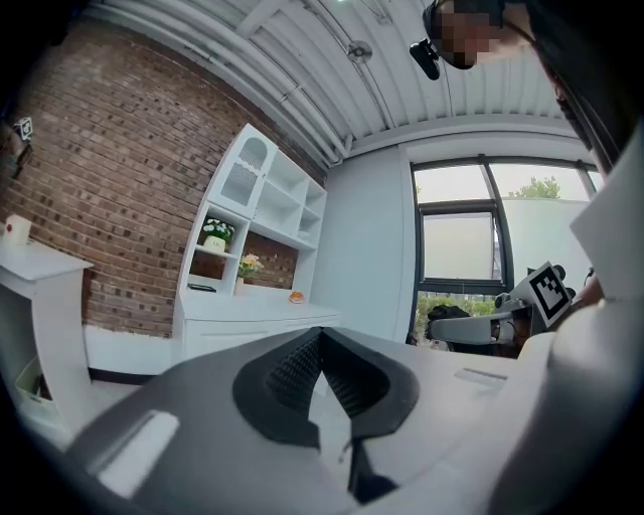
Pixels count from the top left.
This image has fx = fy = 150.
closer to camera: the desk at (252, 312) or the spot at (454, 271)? the desk at (252, 312)
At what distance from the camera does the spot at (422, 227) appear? 4.9ft
